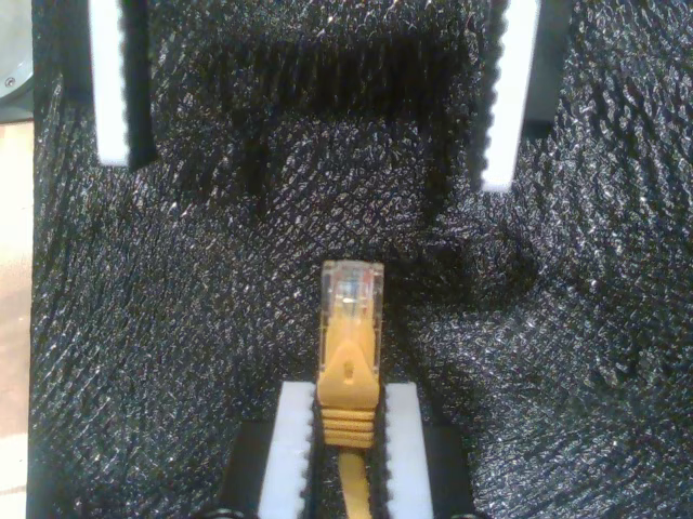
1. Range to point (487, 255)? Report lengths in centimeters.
about 39.5 centimetres
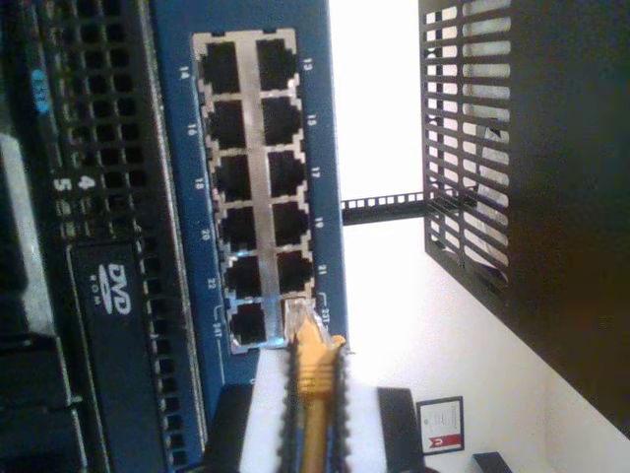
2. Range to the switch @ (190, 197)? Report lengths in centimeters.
about 15.8 centimetres
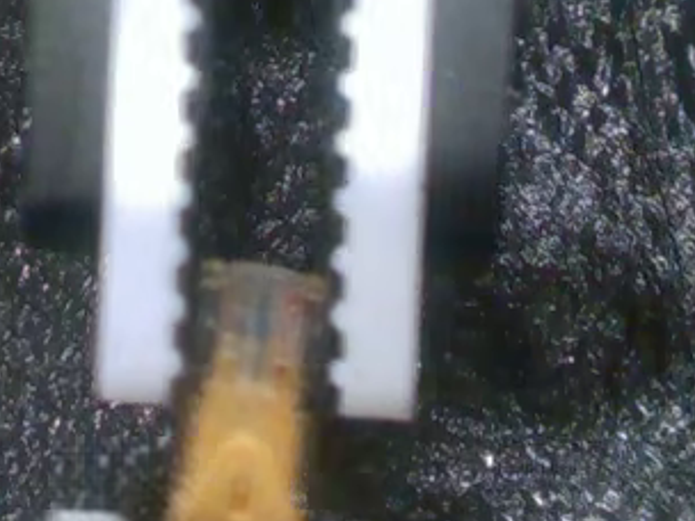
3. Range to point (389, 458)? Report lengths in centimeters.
about 38.2 centimetres
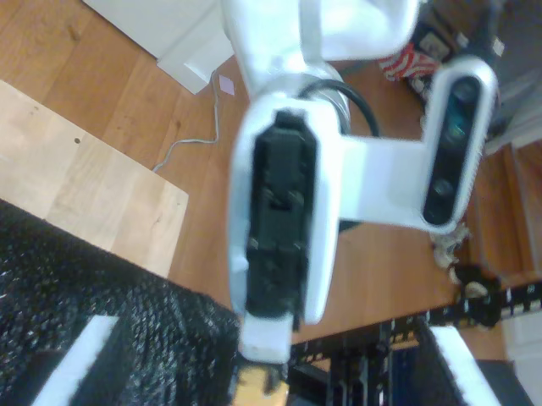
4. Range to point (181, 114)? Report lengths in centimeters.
about 196.6 centimetres
